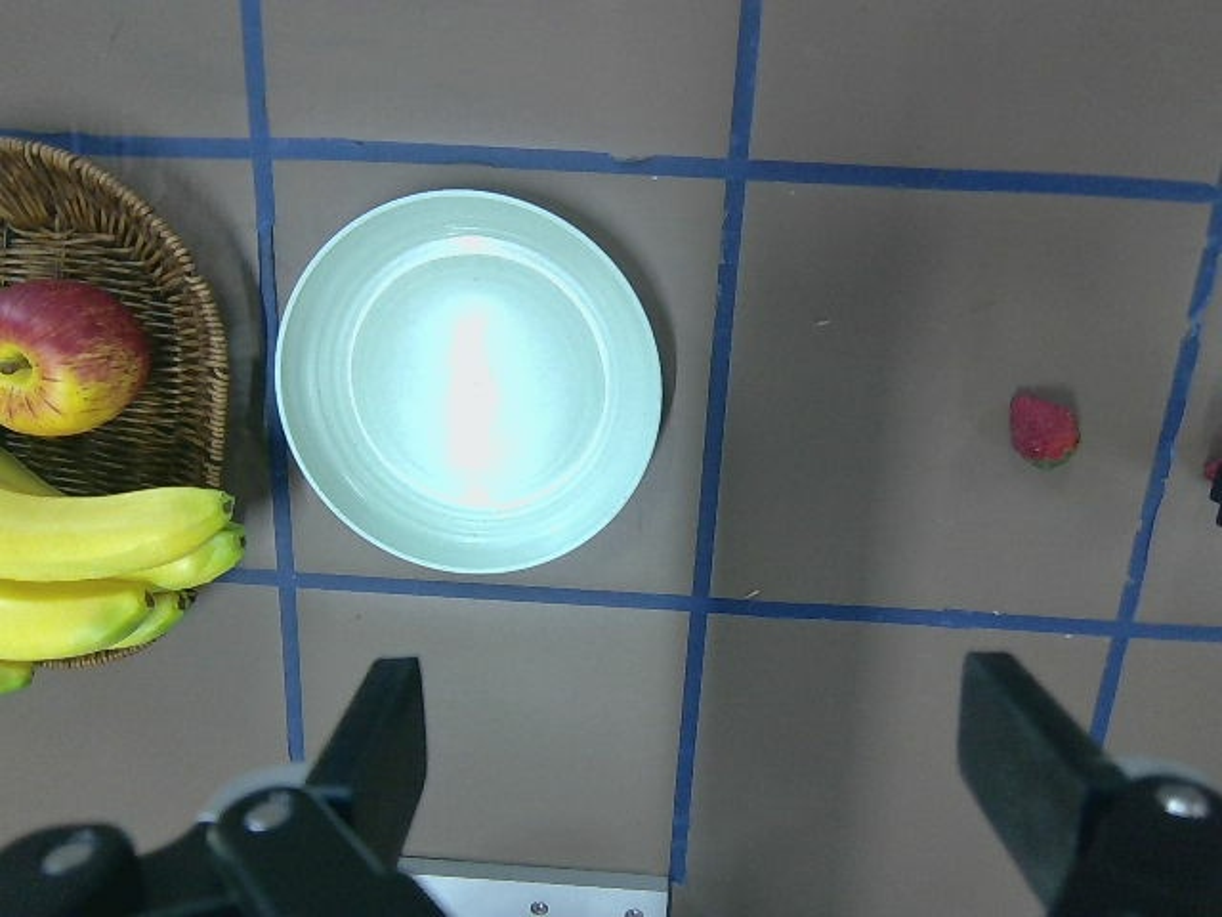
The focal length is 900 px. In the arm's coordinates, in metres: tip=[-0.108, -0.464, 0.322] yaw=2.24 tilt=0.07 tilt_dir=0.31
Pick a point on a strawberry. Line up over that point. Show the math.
Strawberry: pixel (1045, 434)
Going straight down, the gripper lands at: (676, 365)
Offset right in the image ≈ 0.186 m
Offset up in the image ≈ -0.035 m
Image right, in the arm's axes = (cos(yaw), sin(yaw)) = (cos(2.24), sin(2.24)) = (-0.620, 0.784)
Image up, in the arm's axes = (-sin(yaw), cos(yaw)) = (-0.784, -0.620)
Move = offset right × image right + offset up × image up = 0.186 × (-0.620, 0.784) + (-0.035) × (-0.784, -0.620) = (-0.088, 0.168) m
Target = tip + move = (-0.108, -0.464) + (-0.088, 0.168) = (-0.196, -0.296) m
Length of the move = √((-0.088)² + 0.168²) = 0.190 m
Lined up to begin with (within 0.02 m)? 0.190 ≥ 0.02, so no
